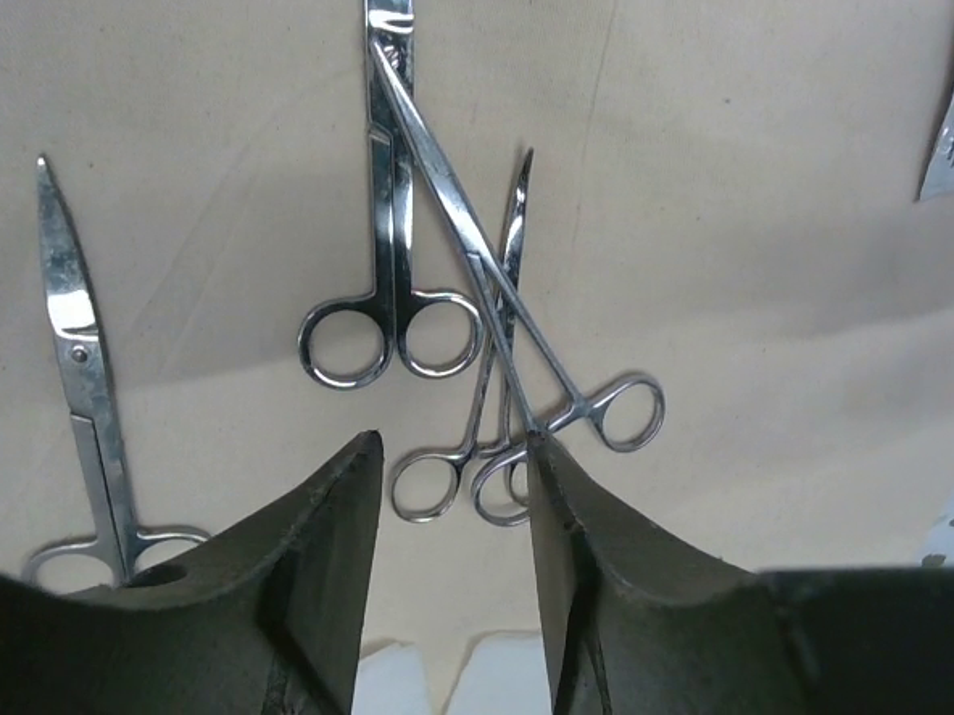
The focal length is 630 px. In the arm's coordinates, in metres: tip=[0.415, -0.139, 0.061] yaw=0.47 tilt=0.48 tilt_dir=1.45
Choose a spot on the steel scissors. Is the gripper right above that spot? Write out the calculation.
Steel scissors: pixel (116, 541)
Spot straight below the gripper: (422, 357)
Error right in the image ≈ -0.092 m
Error up in the image ≈ -0.049 m
Image right, in the arm's axes = (cos(yaw), sin(yaw)) = (cos(0.47), sin(0.47)) = (0.892, 0.453)
Image up, in the arm's axes = (-sin(yaw), cos(yaw)) = (-0.453, 0.892)
Move = error right × image right + error up × image up = -0.092 × (0.892, 0.453) + (-0.049) × (-0.453, 0.892) = (-0.060, -0.085) m
Goal = tip + move = (0.415, -0.139) + (-0.060, -0.085) = (0.355, -0.224) m
Distance to move = √((-0.060)² + (-0.085)²) = 0.104 m
Lined up (within 0.02 m)? 0.104 ≥ 0.02, so no
